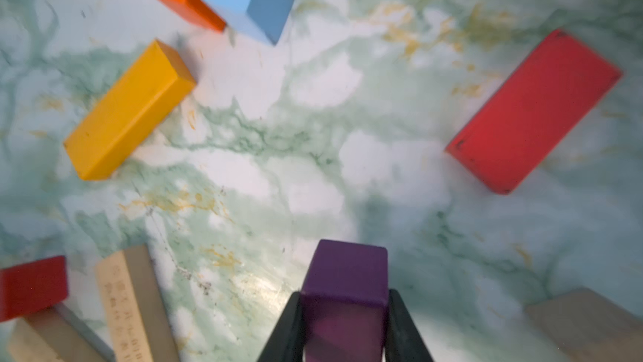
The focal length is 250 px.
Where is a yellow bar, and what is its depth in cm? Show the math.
Location: (155, 83)
Endpoints: (75, 169), (180, 57)
Span in pixels = √((180 - 75)² + (169 - 57)²) = 154 px
True span ≈ 9.1 cm
Distance = focal length · true span / span in pixels = 250 · 9.1 / 154 = 14.8 cm
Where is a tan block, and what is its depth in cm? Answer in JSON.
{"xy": [141, 333], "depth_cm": 13.5}
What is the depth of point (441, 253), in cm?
12.0
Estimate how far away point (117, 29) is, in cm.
17.0
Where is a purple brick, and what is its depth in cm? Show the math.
Location: (344, 291)
Endpoints: (303, 315), (385, 315)
Span in pixels = 385 - 303 = 82 px
True span ≈ 2.7 cm
Distance = focal length · true span / span in pixels = 250 · 2.7 / 82 = 8.2 cm
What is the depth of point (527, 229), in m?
0.113
